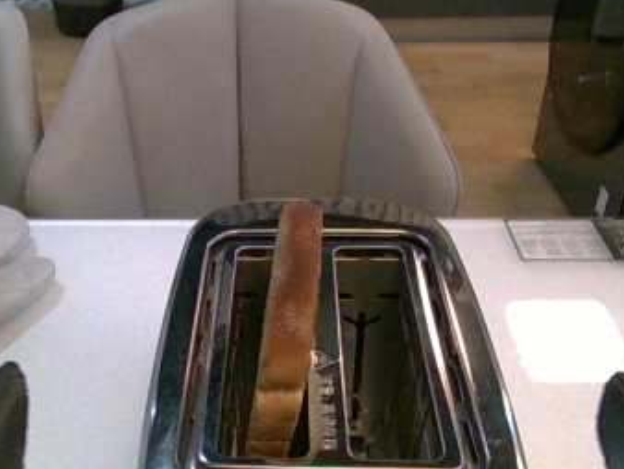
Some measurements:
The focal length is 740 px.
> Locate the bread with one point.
<288, 333>
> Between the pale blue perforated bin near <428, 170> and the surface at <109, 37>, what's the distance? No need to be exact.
I don't see a pale blue perforated bin.
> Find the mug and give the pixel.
I don't see a mug.
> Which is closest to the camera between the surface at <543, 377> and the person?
I can't answer that: there isn't a person in the photo.
